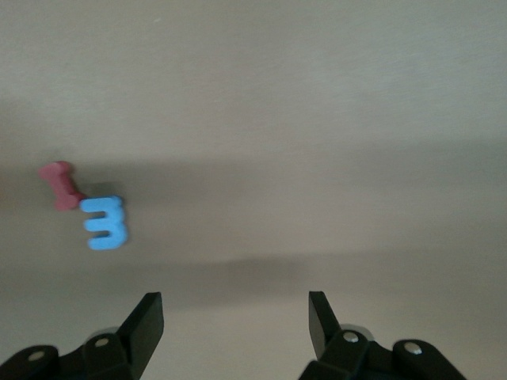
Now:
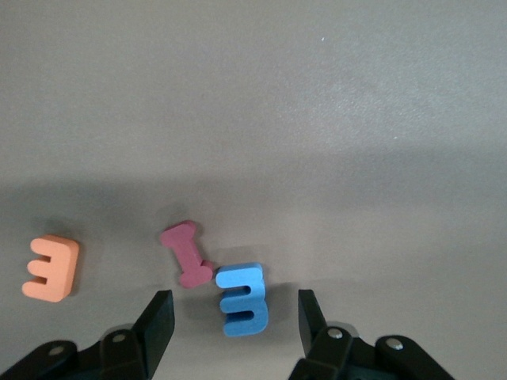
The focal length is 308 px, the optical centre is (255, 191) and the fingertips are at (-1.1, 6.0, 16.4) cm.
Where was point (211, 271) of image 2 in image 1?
[77, 198]
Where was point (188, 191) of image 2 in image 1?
[63, 139]
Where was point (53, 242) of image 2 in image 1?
out of view
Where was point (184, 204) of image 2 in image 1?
[59, 149]
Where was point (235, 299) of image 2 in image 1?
[95, 221]
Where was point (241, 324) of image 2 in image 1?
[102, 240]
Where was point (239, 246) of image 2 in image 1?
[102, 182]
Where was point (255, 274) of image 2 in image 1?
[110, 202]
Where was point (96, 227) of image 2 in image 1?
out of view
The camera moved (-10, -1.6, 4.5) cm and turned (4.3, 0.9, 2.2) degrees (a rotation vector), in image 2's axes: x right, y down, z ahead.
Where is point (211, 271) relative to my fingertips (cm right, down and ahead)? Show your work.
Same point in image 1: (77, 198)
Lens distortion: small
Corrected for the turn = (77, 198) rotated by (-4.3, -0.9, -2.2) degrees = (70, 228)
Parallax in x = 70 − 211 = -141 px
Pixels from centre = 70 − 255 = -185 px
Depth = (focal length × move right − pixels from centre × move ahead) / parallax = (308 × (-10) − (-185) × 4.5) / (-141) = (-3080 − (-832.5)) / (-141) = -2247.5 / (-141) = 15.9 cm
Right of the camera = (x − centre x) × depth / focal length = (211 − 255) × 15.9 / 308 = -2.3 cm
Down from the camera = (y − centre y) × depth / focal length = (271 − 191) × 15.9 / 308 = 4.1 cm
Offset = (right, down, depth) − fingertips = (-2.3, 4.1, 15.9) − (-1.1, 6.0, 16.4) = (-1.2, -1.9, -0.5) cm
Between the fingers? no
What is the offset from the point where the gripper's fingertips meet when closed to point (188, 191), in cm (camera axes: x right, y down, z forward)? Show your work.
Same point in image 1: (63, 139)
Lens distortion: small
Corrected for the turn = (63, 139) rotated by (-4.3, -0.9, -2.2) degrees = (57, 170)
Parallax in x = 57 − 188 = -131 px
Pixels from centre = 57 − 255 = -198 px
Depth = (focal length × move right − pixels from centre × move ahead) / parallax = (308 × (-10) − (-198) × 4.5) / (-131) = (-3080 − (-891)) / (-131) = -2189 / (-131) = 16.7 cm
Right of the camera = (x − centre x) × depth / focal length = (188 − 255) × 16.7 / 308 = -3.6 cm
Down from the camera = (y − centre y) × depth / focal length = (191 − 191) × 16.7 / 308 = 0.0 cm
Offset = (right, down, depth) − fingertips = (-3.6, 0.0, 16.7) − (-1.1, 6.0, 16.4) = (-2.5, -6.0, 0.3) cm
Between the fingers? no
